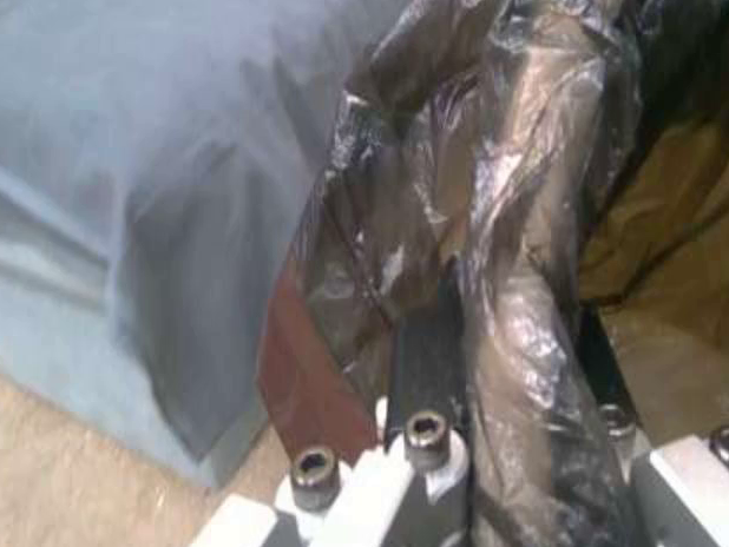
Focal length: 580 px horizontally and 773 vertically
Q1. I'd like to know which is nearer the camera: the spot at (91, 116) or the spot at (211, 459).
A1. the spot at (91, 116)

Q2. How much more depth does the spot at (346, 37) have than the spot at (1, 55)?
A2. 6.9 centimetres

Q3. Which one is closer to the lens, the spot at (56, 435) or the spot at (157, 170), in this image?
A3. the spot at (157, 170)

